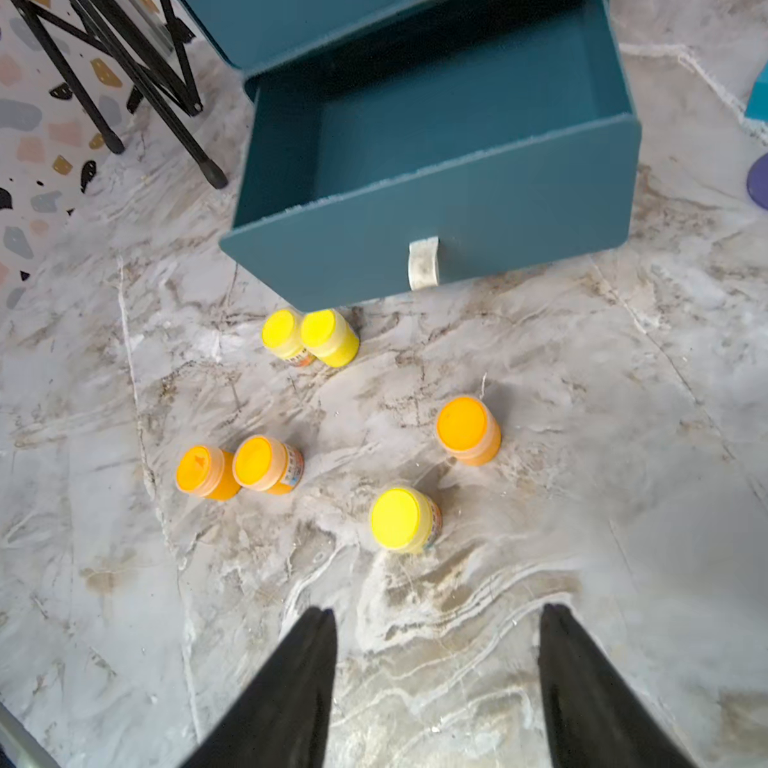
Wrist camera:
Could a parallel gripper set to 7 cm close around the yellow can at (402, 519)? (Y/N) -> Y.
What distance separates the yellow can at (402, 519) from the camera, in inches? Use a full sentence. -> The depth of the yellow can at (402, 519) is 9.4 in.
